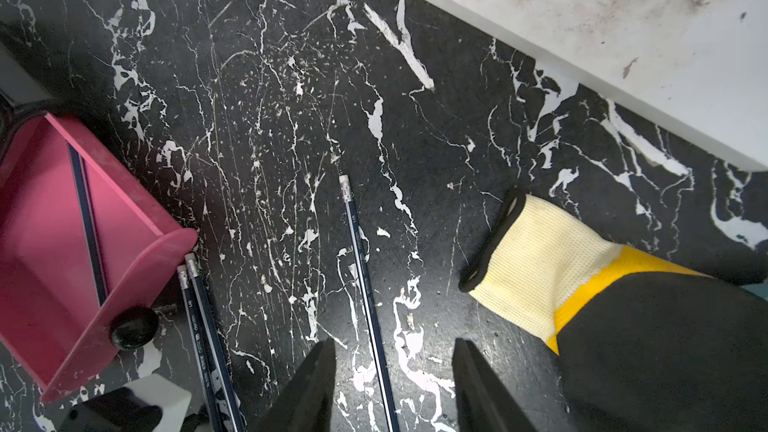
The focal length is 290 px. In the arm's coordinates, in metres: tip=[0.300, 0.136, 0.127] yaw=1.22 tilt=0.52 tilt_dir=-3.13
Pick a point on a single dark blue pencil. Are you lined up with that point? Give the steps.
Single dark blue pencil: at (366, 287)
Where the gripper would land: (429, 271)
Offset right in the image ≈ -0.047 m
Offset up in the image ≈ -0.012 m
Image right, in the arm's axes = (cos(yaw), sin(yaw)) = (cos(1.22), sin(1.22)) = (0.344, 0.939)
Image up, in the arm's axes = (-sin(yaw), cos(yaw)) = (-0.939, 0.344)
Move = offset right · image right + offset up · image up = -0.047 · (0.344, 0.939) + (-0.012) · (-0.939, 0.344) = (-0.005, -0.048) m
Target = tip + move = (0.300, 0.136) + (-0.005, -0.048) = (0.295, 0.088) m
Distance to move = √((-0.005)² + (-0.048)²) = 0.048 m
Lined up (within 0.02 m)? 0.048 ≥ 0.02, so no
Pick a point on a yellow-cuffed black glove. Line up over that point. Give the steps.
Yellow-cuffed black glove: at (661, 331)
Where the gripper would land: (429, 271)
Offset right in the image ≈ 0.129 m
Offset up in the image ≈ -0.018 m
Image right, in the arm's axes = (cos(yaw), sin(yaw)) = (cos(1.22), sin(1.22)) = (0.344, 0.939)
Image up, in the arm's axes = (-sin(yaw), cos(yaw)) = (-0.939, 0.344)
Move = offset right · image right + offset up · image up = 0.129 · (0.344, 0.939) + (-0.018) · (-0.939, 0.344) = (0.061, 0.115) m
Target = tip + move = (0.300, 0.136) + (0.061, 0.115) = (0.361, 0.251) m
Distance to move = √(0.061² + 0.115²) = 0.130 m
Lined up before the move (within 0.02 m)? 0.130 ≥ 0.02, so no
